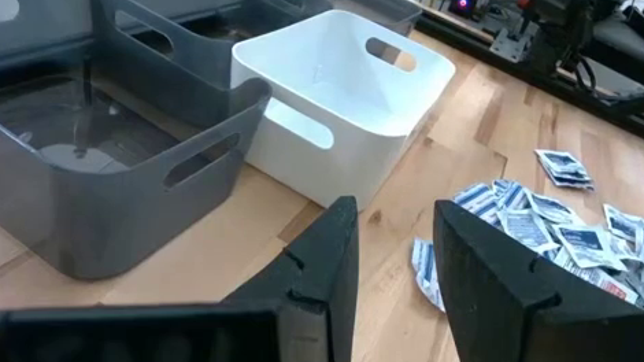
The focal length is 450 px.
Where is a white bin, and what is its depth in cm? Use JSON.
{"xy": [351, 103], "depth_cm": 47.9}
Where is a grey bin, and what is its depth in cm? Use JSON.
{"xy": [80, 137], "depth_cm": 33.6}
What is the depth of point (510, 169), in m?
0.495
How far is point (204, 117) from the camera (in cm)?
34.5
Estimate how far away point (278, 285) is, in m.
0.064
